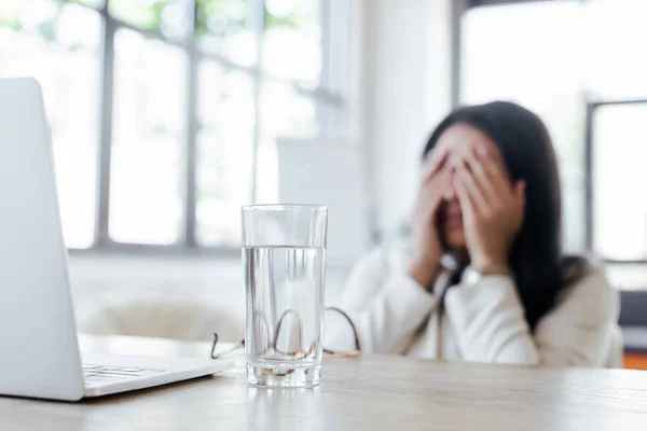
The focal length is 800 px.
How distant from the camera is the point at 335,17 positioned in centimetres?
429

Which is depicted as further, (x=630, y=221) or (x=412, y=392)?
(x=630, y=221)

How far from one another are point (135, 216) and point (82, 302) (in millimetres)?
513

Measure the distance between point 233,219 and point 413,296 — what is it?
1979 millimetres

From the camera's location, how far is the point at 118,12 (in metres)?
2.65

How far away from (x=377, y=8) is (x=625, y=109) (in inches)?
56.2

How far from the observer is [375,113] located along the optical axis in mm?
4250

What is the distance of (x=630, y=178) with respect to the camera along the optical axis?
358 centimetres

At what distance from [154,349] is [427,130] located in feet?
10.6

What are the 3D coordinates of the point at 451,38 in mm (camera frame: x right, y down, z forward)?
(673, -935, 4199)

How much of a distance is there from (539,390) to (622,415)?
0.11 meters

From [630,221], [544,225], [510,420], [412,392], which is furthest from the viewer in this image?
[630,221]

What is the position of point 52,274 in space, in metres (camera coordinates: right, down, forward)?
(-0.17, 0.04, 0.50)

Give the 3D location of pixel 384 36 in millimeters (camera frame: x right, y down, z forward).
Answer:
(327, -963, 4273)

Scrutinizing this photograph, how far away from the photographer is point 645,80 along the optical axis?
142 inches

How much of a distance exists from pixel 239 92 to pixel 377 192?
1157mm

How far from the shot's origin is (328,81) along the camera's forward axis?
13.8 feet

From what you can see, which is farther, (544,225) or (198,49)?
(198,49)

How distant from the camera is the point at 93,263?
8.32 feet

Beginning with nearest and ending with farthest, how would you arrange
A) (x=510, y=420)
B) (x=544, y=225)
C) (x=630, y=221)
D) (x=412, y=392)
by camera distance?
(x=510, y=420) → (x=412, y=392) → (x=544, y=225) → (x=630, y=221)

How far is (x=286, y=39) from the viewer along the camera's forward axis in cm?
373

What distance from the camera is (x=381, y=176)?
4.19 m

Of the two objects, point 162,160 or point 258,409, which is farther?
point 162,160
